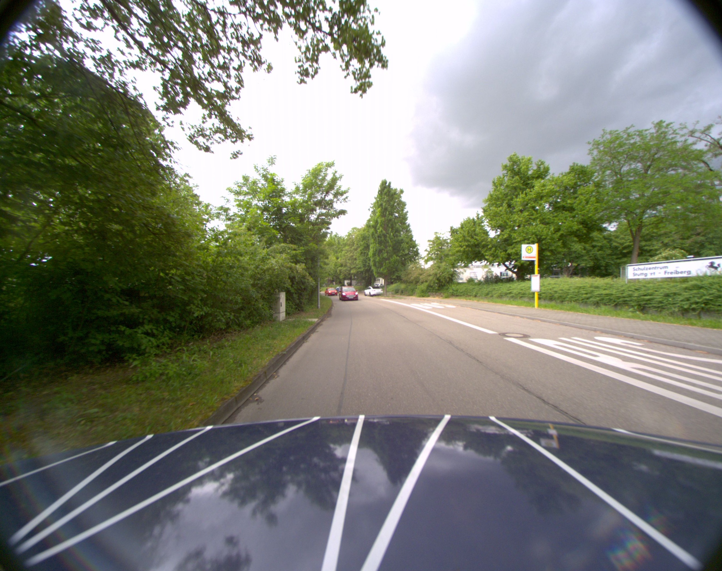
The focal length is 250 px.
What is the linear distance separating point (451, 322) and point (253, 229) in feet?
29.7

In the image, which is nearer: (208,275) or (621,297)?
(208,275)

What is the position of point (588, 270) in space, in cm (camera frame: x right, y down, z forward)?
(5558, -445, 6218)

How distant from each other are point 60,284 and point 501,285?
22086 mm

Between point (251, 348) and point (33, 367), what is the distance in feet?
10.2

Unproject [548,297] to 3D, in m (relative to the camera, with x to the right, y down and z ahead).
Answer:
(10.29, 0.49, 14.01)

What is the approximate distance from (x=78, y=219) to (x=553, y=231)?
20.5 m

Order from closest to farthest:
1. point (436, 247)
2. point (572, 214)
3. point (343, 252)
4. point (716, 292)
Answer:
1. point (716, 292)
2. point (572, 214)
3. point (343, 252)
4. point (436, 247)

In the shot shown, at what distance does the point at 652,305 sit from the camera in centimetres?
913

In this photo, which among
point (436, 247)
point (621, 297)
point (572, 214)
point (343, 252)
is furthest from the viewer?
point (436, 247)

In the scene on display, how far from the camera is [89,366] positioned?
13.6ft

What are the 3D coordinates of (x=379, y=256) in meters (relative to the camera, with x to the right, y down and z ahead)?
(2.05, -3.76, 30.20)

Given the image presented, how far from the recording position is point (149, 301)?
5034 mm

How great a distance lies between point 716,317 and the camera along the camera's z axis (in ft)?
24.7

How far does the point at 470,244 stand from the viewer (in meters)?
20.3

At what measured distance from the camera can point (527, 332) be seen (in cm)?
846

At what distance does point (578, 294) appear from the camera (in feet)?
40.3

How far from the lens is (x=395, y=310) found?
667 inches

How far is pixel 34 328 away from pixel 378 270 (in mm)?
27234

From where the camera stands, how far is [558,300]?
1328 centimetres

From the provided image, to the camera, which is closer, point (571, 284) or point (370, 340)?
point (370, 340)

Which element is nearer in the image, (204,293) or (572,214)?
(204,293)

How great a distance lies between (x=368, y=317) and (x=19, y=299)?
11600 millimetres
